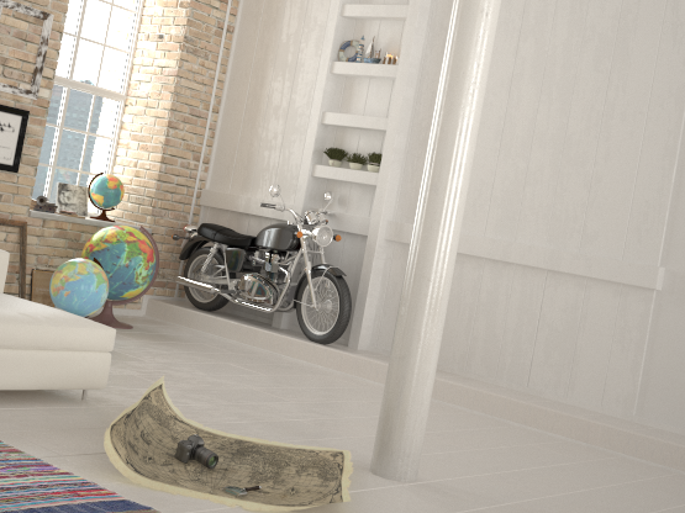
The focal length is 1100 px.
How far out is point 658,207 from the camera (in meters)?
8.36

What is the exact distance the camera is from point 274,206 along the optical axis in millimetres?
9534

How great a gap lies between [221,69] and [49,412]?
5988mm

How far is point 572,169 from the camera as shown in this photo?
8.77m

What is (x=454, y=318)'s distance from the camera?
30.4 feet

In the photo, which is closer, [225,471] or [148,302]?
[225,471]

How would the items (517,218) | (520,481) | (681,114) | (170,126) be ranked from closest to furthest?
(520,481) < (681,114) < (517,218) < (170,126)

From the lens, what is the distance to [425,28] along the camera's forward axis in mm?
9635

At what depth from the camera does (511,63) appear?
9141mm

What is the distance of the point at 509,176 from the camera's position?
907cm

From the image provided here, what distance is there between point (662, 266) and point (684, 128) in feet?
3.38

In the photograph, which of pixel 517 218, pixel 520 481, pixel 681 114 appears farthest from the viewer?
pixel 517 218

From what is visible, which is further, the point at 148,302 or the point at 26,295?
the point at 148,302

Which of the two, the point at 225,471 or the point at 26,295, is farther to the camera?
the point at 26,295

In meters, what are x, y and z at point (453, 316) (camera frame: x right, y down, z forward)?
(0.91, 0.49, 9.26)

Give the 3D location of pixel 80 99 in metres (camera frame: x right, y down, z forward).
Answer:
(-2.52, -1.51, 10.37)

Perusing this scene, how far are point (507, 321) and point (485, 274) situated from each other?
425 mm

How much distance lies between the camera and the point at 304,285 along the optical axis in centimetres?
964

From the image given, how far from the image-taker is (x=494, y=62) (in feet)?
30.3

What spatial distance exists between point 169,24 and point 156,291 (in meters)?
2.62

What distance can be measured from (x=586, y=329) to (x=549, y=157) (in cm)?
139

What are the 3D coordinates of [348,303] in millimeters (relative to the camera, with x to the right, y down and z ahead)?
(44, 391, 9258)

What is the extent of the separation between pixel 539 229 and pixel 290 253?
2.38 meters
